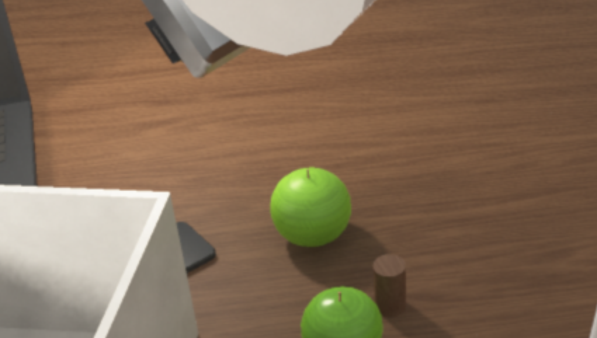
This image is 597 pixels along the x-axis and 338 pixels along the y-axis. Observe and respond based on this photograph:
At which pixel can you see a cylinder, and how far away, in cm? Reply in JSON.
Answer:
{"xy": [389, 285], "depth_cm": 85.9}

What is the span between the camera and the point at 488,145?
43.04 inches

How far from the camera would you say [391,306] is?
0.876m

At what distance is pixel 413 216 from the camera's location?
100.0 cm

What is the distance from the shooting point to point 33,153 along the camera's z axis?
3.701 feet

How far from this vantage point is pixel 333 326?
80.1 cm

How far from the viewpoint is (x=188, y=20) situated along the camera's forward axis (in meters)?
0.455

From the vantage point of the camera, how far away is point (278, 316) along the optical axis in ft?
2.951

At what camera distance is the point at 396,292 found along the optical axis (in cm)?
86.6
